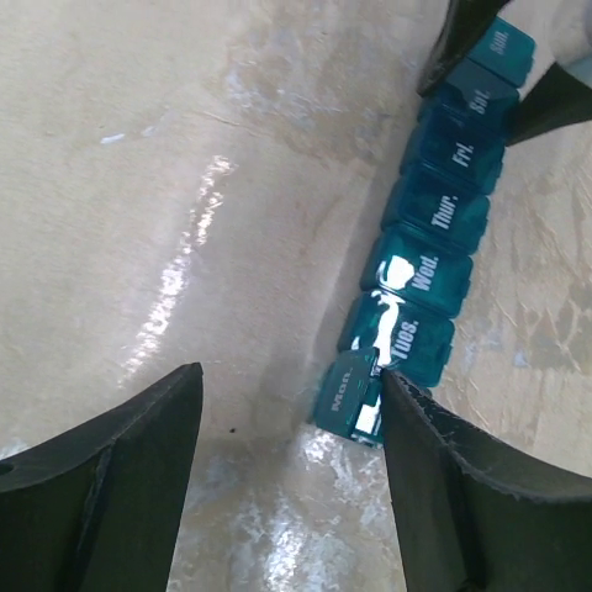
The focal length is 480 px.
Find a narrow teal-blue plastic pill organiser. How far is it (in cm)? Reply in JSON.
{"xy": [419, 268], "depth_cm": 19.7}
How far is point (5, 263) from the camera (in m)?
0.17
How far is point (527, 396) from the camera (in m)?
0.22
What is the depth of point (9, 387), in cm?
16.8
